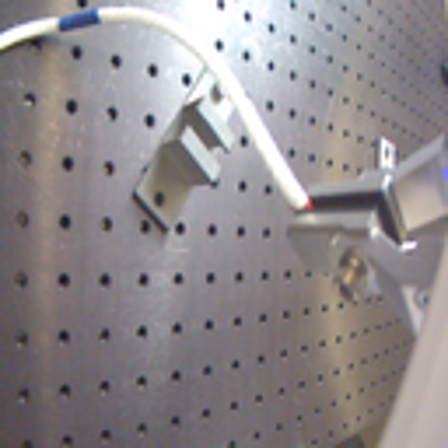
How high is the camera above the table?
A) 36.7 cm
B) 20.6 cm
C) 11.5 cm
B
